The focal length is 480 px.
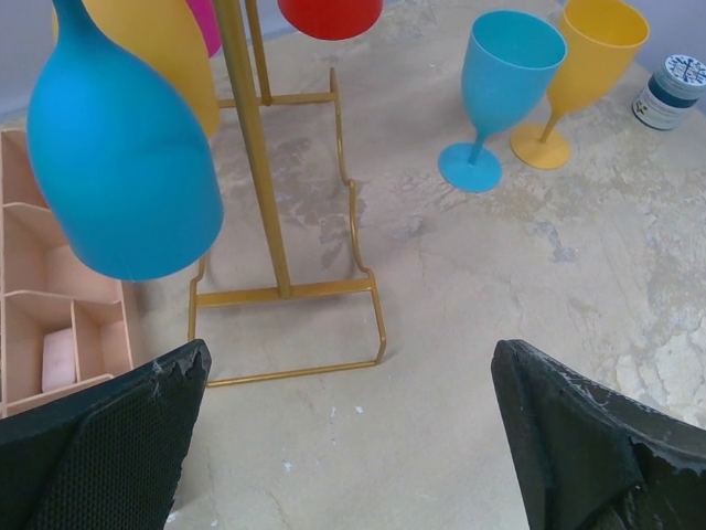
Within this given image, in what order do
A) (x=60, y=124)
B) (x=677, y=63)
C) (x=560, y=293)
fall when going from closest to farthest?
(x=60, y=124)
(x=560, y=293)
(x=677, y=63)

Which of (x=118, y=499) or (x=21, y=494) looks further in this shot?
(x=118, y=499)

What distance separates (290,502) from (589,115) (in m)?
0.575

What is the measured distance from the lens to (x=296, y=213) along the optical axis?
0.495 m

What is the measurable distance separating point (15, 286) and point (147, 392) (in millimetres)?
315

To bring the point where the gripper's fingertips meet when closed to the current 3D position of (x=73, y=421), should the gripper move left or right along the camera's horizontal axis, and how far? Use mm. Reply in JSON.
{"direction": "left", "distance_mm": 52}

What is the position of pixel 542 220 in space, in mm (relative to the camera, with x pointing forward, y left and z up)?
(510, -209, 49)

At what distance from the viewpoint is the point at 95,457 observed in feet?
0.299

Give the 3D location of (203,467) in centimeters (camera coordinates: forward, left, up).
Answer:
(36.9, 11.4, -15.6)

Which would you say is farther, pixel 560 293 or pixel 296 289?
pixel 560 293

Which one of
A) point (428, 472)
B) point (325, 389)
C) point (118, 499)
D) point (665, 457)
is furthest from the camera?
point (325, 389)

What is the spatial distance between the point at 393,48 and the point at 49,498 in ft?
2.183

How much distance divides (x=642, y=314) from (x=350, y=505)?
33.8cm

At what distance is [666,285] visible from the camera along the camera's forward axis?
1.561 ft

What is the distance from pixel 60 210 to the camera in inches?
8.66

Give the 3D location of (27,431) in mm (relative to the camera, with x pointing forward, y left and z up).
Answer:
(80, 53, -27)

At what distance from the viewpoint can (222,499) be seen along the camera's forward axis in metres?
0.358

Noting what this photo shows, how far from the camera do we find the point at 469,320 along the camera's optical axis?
0.444 m

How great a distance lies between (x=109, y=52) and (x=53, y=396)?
227mm

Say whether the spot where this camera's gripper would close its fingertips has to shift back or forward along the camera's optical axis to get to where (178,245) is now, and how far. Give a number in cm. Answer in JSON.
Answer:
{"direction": "forward", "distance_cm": 10.2}

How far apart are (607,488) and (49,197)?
235 mm

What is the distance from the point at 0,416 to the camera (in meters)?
0.303

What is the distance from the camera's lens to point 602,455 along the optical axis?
0.082m

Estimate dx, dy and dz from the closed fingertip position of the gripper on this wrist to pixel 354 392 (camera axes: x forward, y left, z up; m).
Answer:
(0.256, 0.001, -0.082)

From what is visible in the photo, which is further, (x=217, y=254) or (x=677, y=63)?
(x=677, y=63)

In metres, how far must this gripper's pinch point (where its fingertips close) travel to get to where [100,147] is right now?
0.136

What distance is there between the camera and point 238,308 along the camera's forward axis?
43.8 cm
